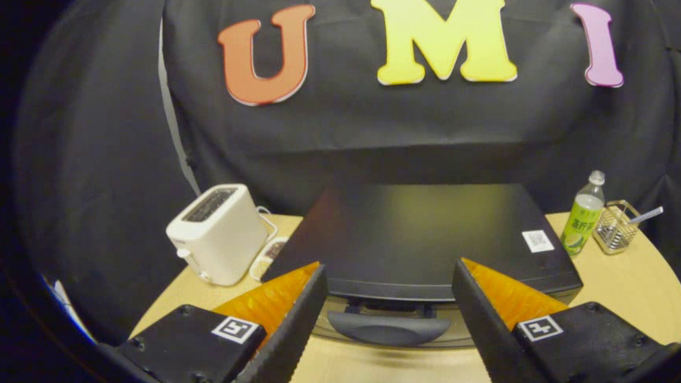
From where this photo was taken, how far away is the small white square sticker @ [538, 241]? In millimetres, please. Number only.
207
Okay, the white plastic slot toaster @ [217, 233] versus the spot at pixel [465, 154]: which one's closer to the camera?
white plastic slot toaster @ [217, 233]
Which has more distance from the camera: the spot at pixel [355, 89] or the black box-shaped toaster oven @ [423, 238]?
spot at pixel [355, 89]
For this photo, is the spot at pixel [229, 263] or the spot at pixel [389, 288] closer to the camera?
spot at pixel [389, 288]
